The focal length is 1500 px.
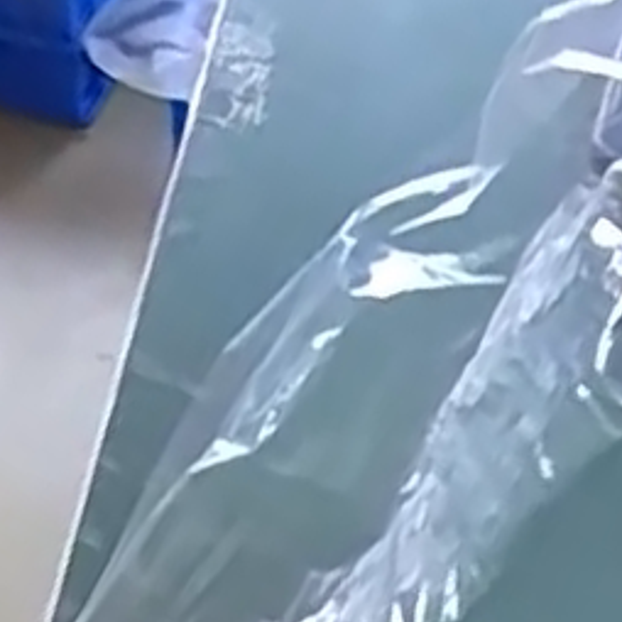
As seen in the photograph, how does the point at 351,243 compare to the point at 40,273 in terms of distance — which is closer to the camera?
the point at 351,243

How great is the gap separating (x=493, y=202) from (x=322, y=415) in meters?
0.074

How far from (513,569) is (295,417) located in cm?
7.0

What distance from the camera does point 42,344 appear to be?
1430mm

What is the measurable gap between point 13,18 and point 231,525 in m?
1.243

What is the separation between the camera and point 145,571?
0.335 m

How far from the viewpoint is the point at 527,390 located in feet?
1.004

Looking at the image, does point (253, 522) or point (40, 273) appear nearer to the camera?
point (253, 522)

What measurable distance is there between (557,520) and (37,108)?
1.336 meters

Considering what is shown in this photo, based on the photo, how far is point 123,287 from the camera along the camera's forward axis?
146.6 cm

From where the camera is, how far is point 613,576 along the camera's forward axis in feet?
0.949

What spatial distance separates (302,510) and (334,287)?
55 mm

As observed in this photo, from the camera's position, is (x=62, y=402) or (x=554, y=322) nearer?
(x=554, y=322)

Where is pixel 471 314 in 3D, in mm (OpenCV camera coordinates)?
(37, 1, 353)

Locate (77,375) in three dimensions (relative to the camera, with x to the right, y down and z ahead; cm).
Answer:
(-21.8, 6.0, 140.7)

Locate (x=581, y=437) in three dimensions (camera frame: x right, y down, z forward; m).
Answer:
(0.050, 0.023, 0.281)

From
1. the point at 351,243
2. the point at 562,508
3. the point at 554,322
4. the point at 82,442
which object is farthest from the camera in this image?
the point at 82,442

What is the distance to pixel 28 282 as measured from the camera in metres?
1.486

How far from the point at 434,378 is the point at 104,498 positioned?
0.081 metres

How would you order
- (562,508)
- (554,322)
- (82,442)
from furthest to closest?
(82,442) > (554,322) > (562,508)

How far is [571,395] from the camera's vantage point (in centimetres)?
28.9

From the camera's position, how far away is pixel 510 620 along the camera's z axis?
0.282 meters

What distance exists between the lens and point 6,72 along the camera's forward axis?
5.046 ft
